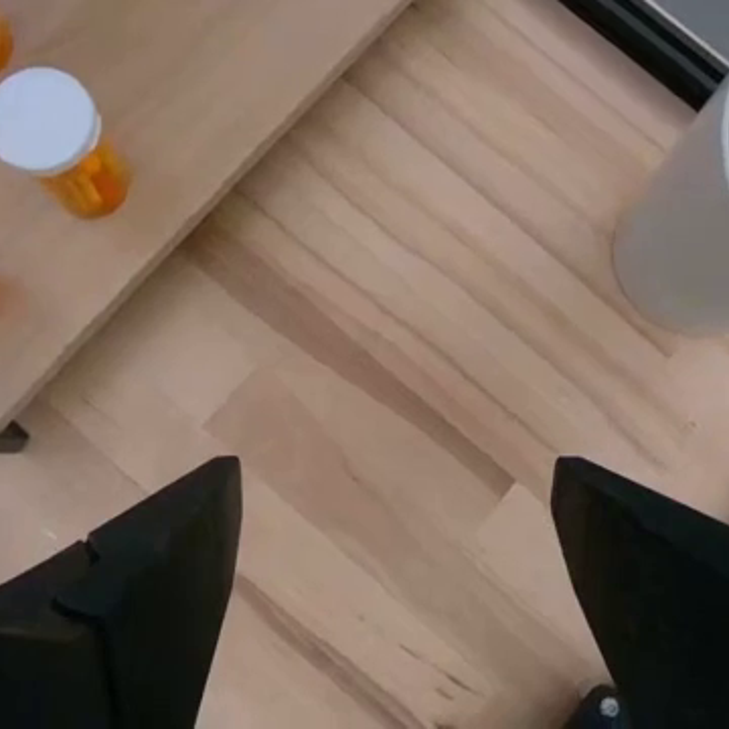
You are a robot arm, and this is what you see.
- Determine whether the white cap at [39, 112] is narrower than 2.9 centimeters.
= no
